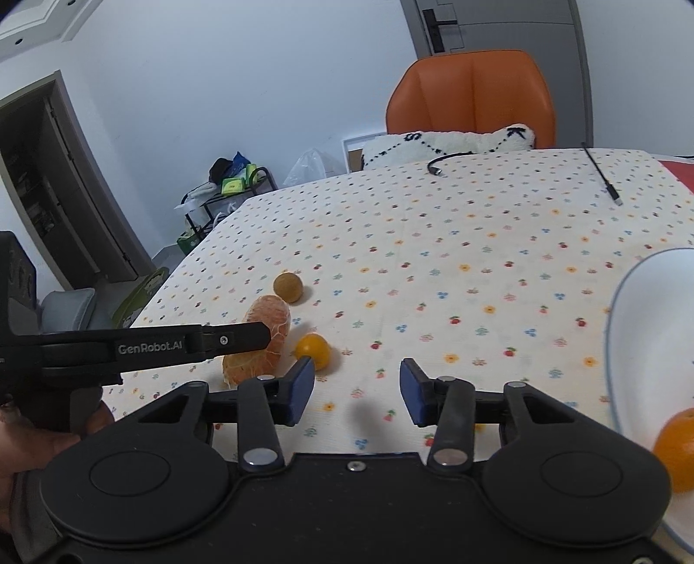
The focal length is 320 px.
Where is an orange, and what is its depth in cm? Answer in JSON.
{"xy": [312, 345], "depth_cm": 20.7}
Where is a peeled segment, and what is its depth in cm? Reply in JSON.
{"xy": [271, 310], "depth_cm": 21.9}
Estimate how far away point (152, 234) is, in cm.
238.8
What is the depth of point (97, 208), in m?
2.06
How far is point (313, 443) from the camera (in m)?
0.17
